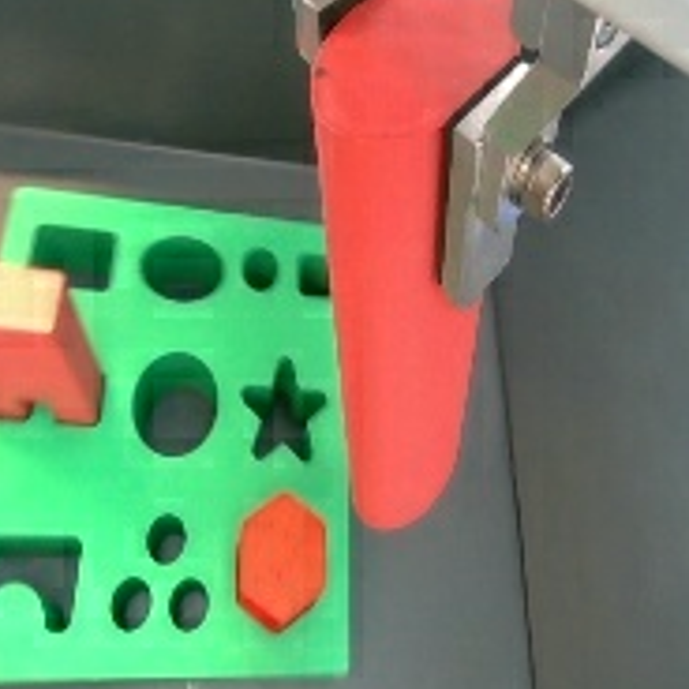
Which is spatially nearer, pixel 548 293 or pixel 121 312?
pixel 121 312

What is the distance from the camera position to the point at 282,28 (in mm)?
434

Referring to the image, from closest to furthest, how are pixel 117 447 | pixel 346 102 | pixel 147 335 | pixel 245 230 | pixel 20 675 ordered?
pixel 346 102, pixel 20 675, pixel 117 447, pixel 147 335, pixel 245 230

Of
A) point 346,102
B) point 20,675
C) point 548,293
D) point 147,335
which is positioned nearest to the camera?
point 346,102

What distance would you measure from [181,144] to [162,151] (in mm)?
16

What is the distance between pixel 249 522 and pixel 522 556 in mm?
227

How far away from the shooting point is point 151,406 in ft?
1.355

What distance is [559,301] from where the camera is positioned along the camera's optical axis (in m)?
0.456

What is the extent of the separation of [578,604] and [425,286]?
1.060ft

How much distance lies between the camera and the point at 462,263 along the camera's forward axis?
5.20 inches

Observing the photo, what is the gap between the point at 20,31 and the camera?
426 millimetres

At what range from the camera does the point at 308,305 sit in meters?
0.414

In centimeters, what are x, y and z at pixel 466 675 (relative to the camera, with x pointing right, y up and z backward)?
(8.5, -17.2, -40.5)

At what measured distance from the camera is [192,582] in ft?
1.166

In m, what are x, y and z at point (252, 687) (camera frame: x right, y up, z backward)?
(-0.058, -0.164, -0.382)

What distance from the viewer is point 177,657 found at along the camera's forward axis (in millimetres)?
335

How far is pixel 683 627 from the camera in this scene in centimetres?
35.1

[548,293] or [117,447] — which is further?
[548,293]

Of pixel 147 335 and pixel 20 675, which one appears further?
pixel 147 335

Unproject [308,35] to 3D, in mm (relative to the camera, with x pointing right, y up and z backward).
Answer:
(-9, 57, -142)

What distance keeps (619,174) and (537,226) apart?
0.072 meters

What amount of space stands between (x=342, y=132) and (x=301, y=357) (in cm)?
28.6

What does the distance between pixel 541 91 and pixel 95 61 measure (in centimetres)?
42.2
